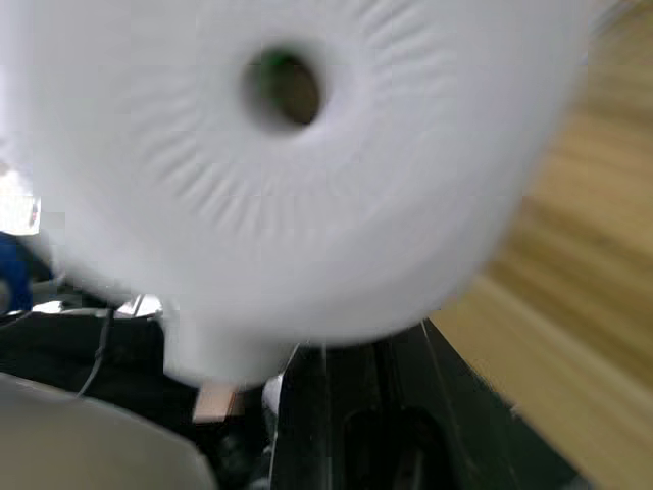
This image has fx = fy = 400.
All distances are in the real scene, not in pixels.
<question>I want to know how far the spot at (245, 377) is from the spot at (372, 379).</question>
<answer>The segment joining the spot at (245, 377) and the spot at (372, 379) has a length of 2.0 centimetres.</answer>
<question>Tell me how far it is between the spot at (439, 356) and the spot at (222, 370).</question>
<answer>The distance of the spot at (439, 356) from the spot at (222, 370) is about 3.6 centimetres.</answer>
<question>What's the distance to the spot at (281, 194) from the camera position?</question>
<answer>The range from the camera to the spot at (281, 194) is 5.4 centimetres.</answer>
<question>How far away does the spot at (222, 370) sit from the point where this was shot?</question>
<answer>Seen from the camera, the spot at (222, 370) lies at a depth of 6.3 centimetres.</answer>
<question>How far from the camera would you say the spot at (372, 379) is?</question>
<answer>From where the picture was taken, the spot at (372, 379) is about 6.4 centimetres away.</answer>
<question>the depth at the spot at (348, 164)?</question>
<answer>Measured from the camera, the spot at (348, 164) is 5.4 centimetres away.</answer>
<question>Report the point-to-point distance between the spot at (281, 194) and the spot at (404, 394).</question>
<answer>The spot at (404, 394) lies at a distance from the spot at (281, 194) of about 3.5 centimetres.</answer>
